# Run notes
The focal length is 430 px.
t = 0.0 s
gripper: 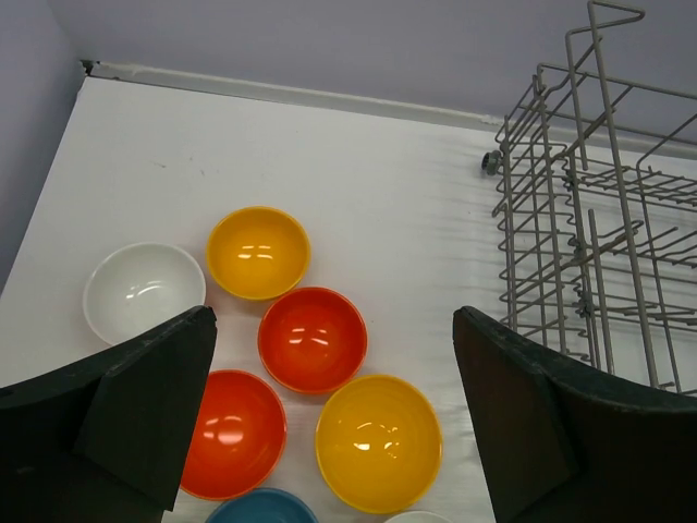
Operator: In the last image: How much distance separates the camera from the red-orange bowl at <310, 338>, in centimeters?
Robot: approx. 45.9 centimeters
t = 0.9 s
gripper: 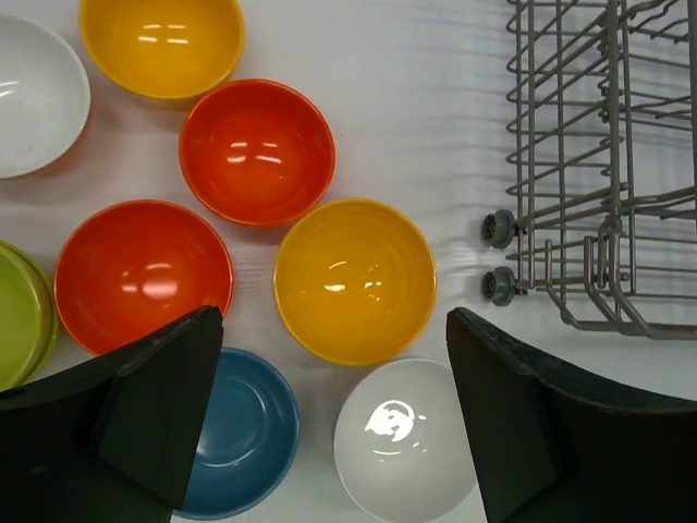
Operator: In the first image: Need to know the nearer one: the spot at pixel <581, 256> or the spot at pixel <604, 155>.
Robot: the spot at pixel <581, 256>
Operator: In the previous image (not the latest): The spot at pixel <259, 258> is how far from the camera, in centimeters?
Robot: approx. 48.6 centimeters
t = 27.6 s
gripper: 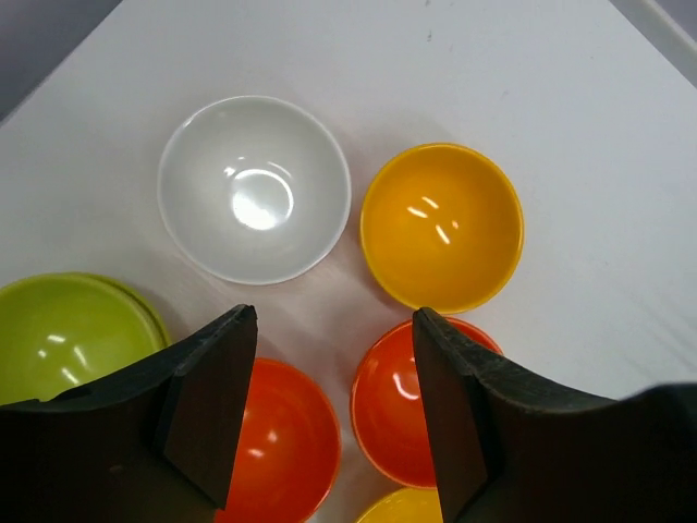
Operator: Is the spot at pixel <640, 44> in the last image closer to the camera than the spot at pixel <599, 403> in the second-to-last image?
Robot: no
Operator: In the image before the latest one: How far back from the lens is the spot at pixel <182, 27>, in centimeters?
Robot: approx. 33.0 centimeters
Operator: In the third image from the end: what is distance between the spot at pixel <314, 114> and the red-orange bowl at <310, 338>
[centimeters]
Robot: approx. 33.3 centimeters
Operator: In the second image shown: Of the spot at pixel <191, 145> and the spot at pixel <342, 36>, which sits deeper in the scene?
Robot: the spot at pixel <342, 36>
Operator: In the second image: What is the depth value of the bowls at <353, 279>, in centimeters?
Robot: approx. 34.1 centimeters
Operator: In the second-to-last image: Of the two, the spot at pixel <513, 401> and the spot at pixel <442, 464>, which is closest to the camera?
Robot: the spot at pixel <513, 401>
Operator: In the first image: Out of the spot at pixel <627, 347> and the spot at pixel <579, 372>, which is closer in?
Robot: the spot at pixel <579, 372>
